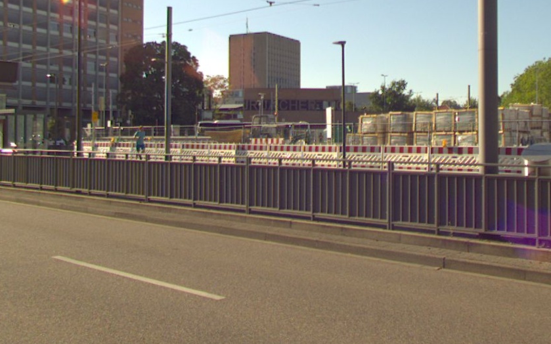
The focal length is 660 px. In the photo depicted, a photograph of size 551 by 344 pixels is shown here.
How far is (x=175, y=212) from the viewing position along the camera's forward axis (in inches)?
480

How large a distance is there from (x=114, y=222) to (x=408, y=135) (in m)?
16.9

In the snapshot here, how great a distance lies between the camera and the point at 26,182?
16.3 metres

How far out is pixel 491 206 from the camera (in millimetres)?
8167

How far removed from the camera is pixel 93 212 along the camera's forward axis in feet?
43.1

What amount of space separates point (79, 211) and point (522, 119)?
17391 mm

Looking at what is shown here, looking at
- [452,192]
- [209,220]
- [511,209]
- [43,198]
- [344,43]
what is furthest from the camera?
[344,43]

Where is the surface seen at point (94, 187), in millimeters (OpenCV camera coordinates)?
(-3873, 306, 14262)

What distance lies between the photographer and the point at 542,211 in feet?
25.4

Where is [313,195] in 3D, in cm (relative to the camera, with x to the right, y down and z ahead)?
(60, 35, 1006)

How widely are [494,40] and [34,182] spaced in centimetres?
1188

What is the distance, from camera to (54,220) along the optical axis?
40.7ft

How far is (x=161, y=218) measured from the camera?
38.9ft

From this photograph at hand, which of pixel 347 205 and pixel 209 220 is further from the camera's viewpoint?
pixel 209 220

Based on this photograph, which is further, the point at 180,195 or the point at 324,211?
the point at 180,195

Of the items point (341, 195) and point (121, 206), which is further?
point (121, 206)

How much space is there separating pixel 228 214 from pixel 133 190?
2862 millimetres

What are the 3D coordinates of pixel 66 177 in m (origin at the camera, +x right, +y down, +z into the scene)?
(-4.72, 0.11, 15.05)

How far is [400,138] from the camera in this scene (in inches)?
1051

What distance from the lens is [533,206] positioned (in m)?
7.80

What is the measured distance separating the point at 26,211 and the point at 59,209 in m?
0.65

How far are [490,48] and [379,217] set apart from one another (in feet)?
8.95

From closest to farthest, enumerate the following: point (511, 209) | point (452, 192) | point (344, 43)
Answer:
point (511, 209) → point (452, 192) → point (344, 43)
